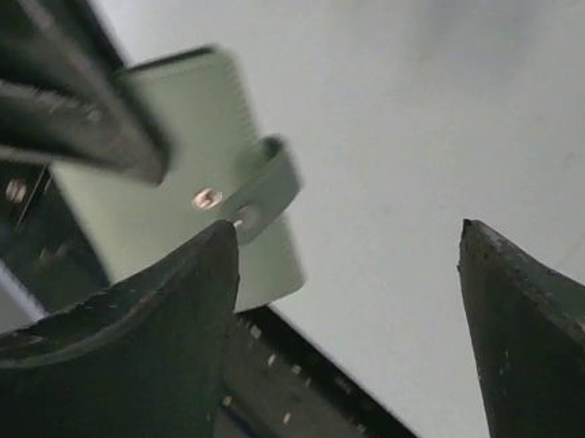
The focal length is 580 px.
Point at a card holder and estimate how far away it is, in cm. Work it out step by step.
Location: (232, 179)
Endpoints: (93, 246), (284, 140)
Size in pixels = √((284 - 93)² + (246 - 140)²) = 218 px
Real size ≈ 8.6 cm
Depth = focal length × real size / size in pixels = 580 × 8.6 / 218 = 22.9 cm
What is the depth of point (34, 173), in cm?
45.8
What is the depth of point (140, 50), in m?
0.419
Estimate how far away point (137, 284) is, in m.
0.100
